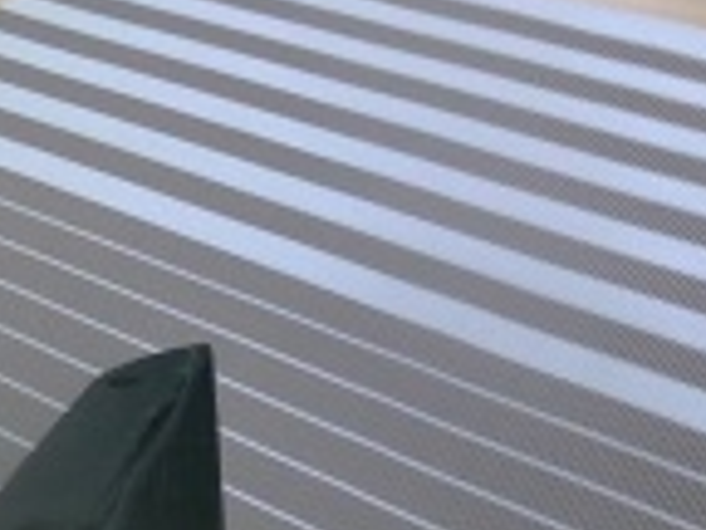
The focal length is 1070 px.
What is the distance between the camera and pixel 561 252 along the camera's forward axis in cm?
28.5

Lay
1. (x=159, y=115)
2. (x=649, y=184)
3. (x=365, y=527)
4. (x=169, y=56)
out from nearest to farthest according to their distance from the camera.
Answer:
1. (x=365, y=527)
2. (x=649, y=184)
3. (x=159, y=115)
4. (x=169, y=56)

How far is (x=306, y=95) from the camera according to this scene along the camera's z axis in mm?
350

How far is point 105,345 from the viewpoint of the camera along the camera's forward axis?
0.937 ft

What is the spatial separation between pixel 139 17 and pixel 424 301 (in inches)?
7.06

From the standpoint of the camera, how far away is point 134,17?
0.396 metres

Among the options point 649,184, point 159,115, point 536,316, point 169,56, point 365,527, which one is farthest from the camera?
point 169,56

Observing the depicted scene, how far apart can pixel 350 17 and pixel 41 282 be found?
14.5 centimetres

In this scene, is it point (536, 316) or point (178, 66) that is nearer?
point (536, 316)

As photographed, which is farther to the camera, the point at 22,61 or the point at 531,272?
the point at 22,61

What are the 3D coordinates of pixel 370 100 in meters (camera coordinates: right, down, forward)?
(0.006, -0.051, 0.343)

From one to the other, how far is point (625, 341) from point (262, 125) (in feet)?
0.460

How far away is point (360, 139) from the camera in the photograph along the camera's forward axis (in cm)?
33.0

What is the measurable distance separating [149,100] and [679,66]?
6.71 inches

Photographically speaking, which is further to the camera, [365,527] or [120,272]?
[120,272]

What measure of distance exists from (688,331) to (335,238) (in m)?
0.100

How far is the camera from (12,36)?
0.398 metres

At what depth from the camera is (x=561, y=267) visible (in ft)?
0.923

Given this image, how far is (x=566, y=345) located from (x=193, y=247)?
11.0 cm

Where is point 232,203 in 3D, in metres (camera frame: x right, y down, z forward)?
(-0.034, -0.017, 0.318)

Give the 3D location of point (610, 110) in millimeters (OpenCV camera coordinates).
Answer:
(79, -47, 324)

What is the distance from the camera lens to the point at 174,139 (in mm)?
343

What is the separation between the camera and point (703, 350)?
25.5cm
